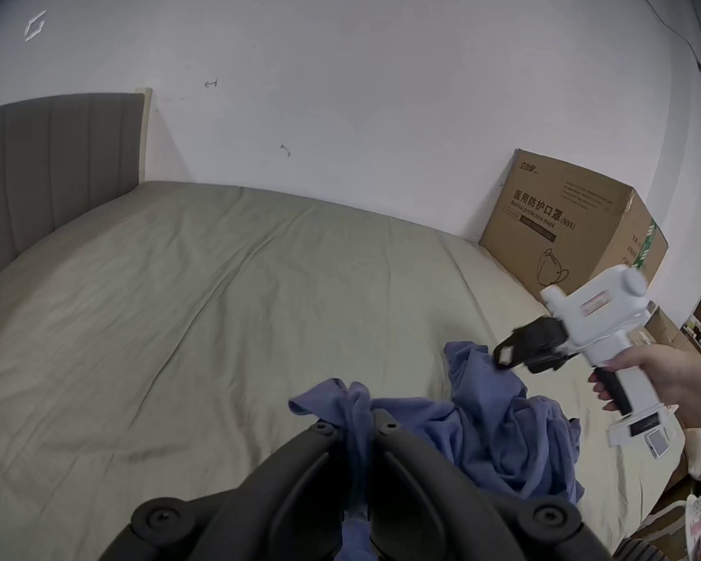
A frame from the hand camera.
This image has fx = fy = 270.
Seen from the camera, the point at <581, 239> lies at a depth of 63.1 centimeters.
From the lens, the point at <215, 372> is about 25.1 centimeters away.
The point at <246, 387> has a depth from the camera of 24.8 centimeters.
Between the point at <152, 289> and the point at <394, 441>, the greater distance from the camera belongs to the point at <152, 289>.
Comparing how far the point at <359, 307> and the point at <364, 198> are from the camera, the farther is the point at <364, 198>.
